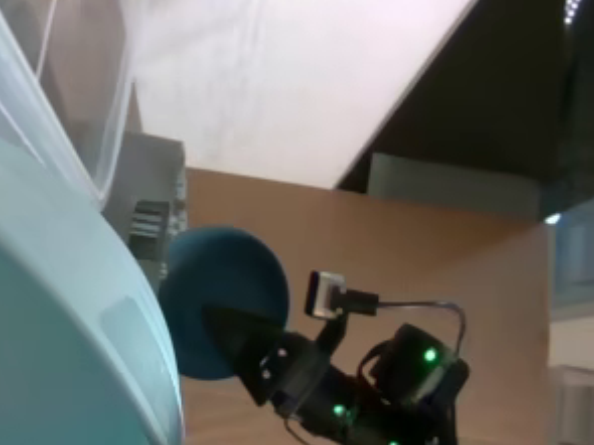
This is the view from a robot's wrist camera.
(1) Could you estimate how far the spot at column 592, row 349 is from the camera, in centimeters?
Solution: 242.1 cm
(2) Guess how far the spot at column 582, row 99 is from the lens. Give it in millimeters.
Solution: 1118 mm
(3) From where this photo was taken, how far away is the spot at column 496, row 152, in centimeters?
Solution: 123.4 cm
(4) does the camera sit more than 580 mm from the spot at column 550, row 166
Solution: yep
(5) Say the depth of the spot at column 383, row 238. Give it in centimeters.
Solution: 125.6 cm
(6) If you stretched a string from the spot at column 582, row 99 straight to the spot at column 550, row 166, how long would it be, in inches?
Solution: 7.8 in
